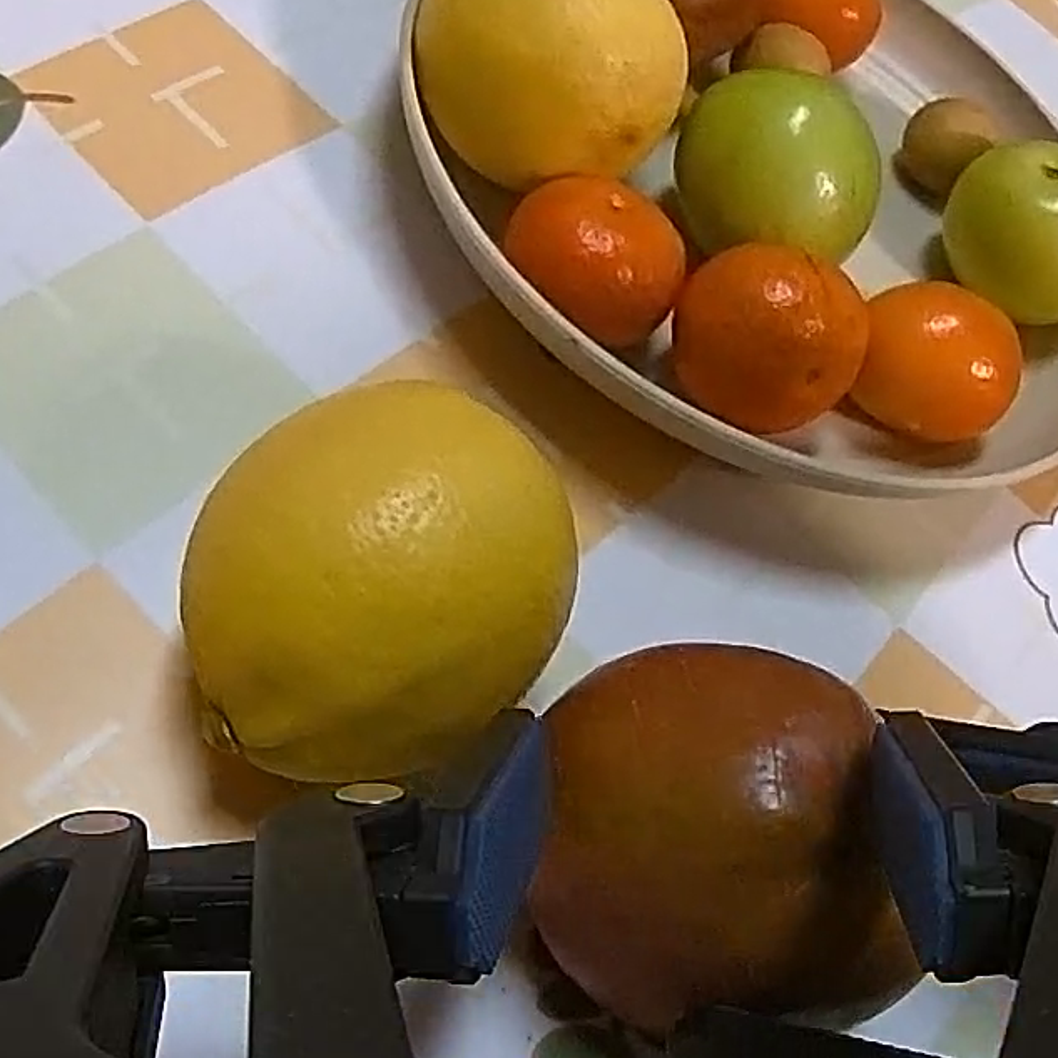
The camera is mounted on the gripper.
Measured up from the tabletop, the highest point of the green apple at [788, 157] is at 4.8 cm.
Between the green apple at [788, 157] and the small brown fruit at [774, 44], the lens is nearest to the green apple.
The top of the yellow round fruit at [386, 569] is 5.0 cm above the tabletop.
